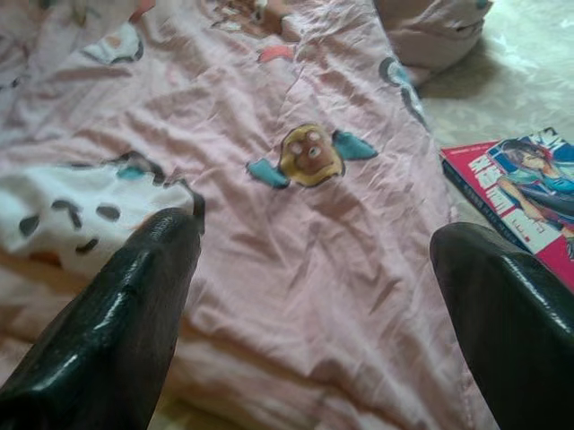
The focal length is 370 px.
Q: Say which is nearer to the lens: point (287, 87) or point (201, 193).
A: point (201, 193)
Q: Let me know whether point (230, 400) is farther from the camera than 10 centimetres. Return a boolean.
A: true
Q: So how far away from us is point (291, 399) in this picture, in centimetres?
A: 22 centimetres
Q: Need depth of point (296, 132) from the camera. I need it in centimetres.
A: 38 centimetres
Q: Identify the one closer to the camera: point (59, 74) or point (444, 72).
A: point (59, 74)
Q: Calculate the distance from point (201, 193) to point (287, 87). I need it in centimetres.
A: 19 centimetres
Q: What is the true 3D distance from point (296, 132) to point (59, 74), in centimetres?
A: 36 centimetres
